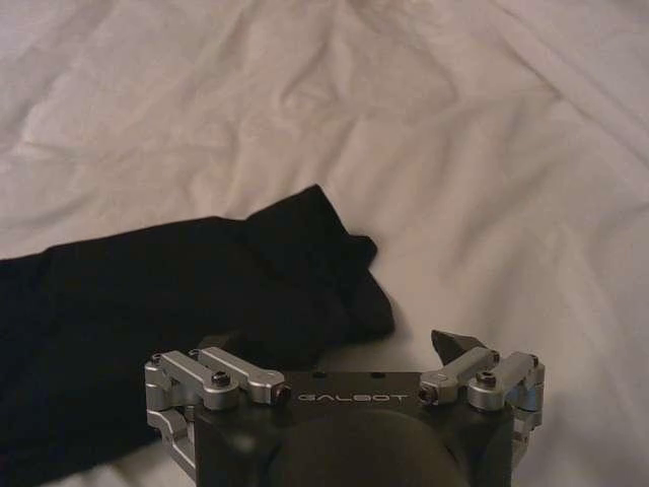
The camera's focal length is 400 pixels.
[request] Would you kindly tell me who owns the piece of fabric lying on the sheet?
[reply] I can't tell from the photo.
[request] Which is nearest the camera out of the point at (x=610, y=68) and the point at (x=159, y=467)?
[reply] point at (x=159, y=467)
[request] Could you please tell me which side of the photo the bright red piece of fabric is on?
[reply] The piece of fabric on the left side is black, not bright red.
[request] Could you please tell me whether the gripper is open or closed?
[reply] It is open.
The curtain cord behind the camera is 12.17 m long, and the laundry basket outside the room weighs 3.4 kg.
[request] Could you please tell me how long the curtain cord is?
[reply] 12.17 m
